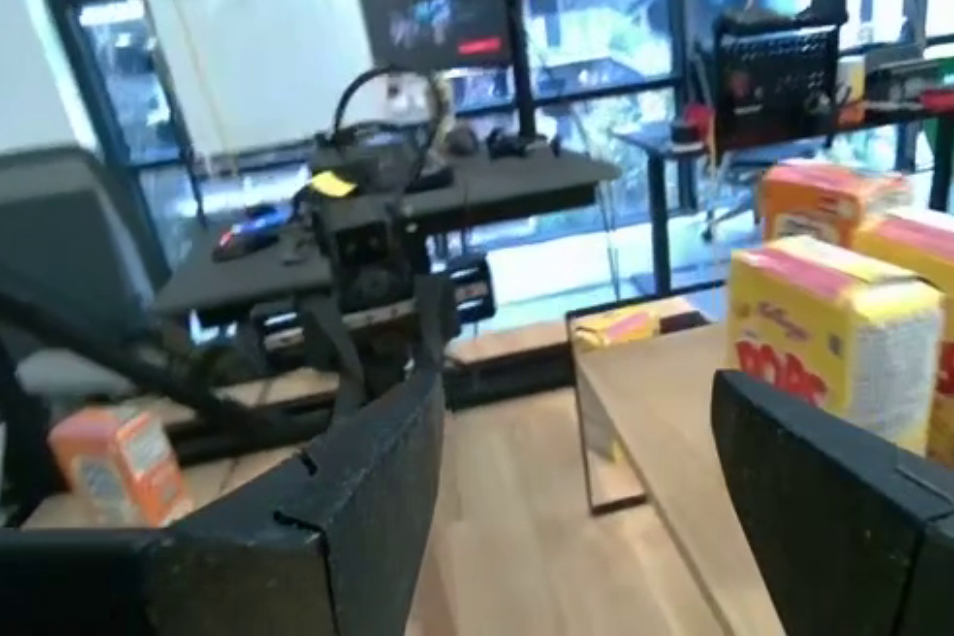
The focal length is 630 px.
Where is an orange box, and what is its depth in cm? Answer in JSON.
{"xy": [111, 445], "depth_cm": 49.0}
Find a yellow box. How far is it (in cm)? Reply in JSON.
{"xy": [834, 326], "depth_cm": 21.9}
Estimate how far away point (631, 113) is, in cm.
370.1
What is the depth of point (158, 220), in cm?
345.9
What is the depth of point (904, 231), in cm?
26.1
